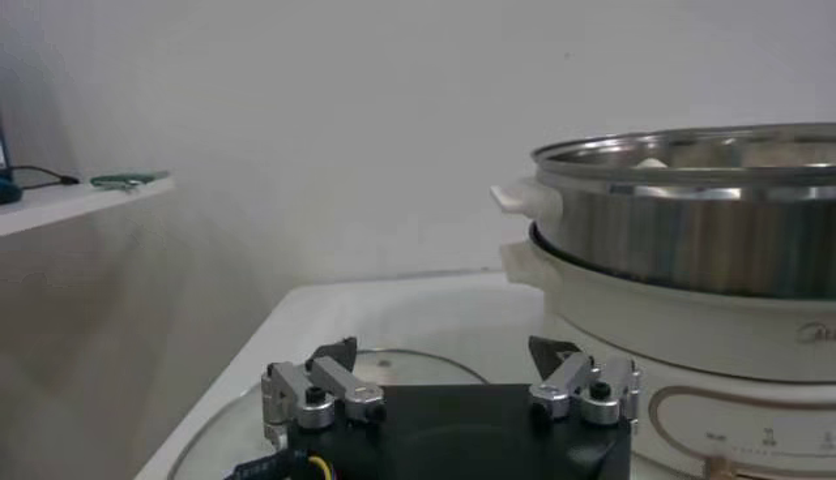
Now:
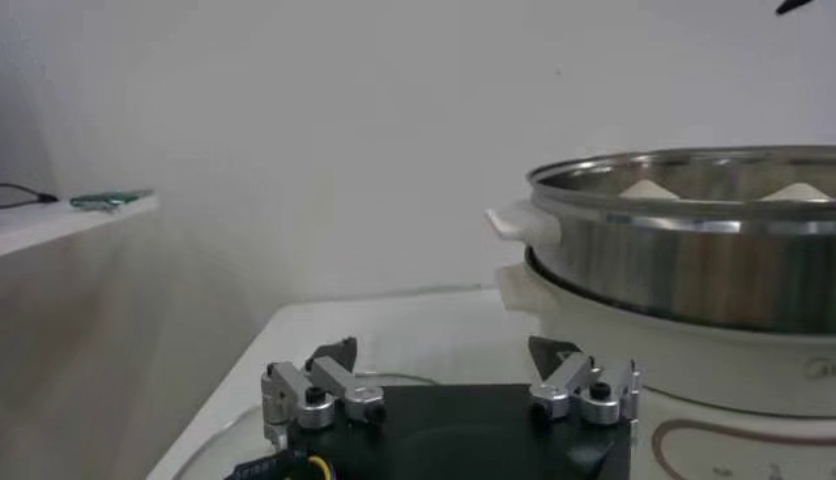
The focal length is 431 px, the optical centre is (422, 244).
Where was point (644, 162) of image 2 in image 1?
[650, 142]
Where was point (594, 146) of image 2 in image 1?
[603, 129]
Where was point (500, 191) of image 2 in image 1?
[509, 174]
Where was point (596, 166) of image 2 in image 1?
[602, 146]
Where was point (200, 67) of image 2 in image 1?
[213, 51]
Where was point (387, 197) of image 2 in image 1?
[396, 180]
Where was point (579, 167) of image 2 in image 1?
[584, 147]
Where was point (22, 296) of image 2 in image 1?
[45, 276]
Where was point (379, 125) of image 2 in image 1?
[388, 108]
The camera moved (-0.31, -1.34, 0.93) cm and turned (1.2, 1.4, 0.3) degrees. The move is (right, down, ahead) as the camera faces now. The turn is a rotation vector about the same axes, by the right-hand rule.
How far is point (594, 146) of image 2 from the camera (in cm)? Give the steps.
Match in image 1: (603, 129)
Lens distortion: small
Corrected for the turn = (603, 129) rotated by (-1.2, -1.4, -0.3) degrees = (589, 139)
Shift in y = 139 - 146 = -7 px, too small to triangulate
Estimated depth ~ 64.6 cm
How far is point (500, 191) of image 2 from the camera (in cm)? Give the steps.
Match in image 1: (509, 174)
Lens distortion: small
Corrected for the turn = (509, 174) rotated by (-1.2, -1.4, -0.3) degrees = (497, 183)
Shift in y = 183 - 191 = -8 px, too small to triangulate
Estimated depth ~ 66.7 cm
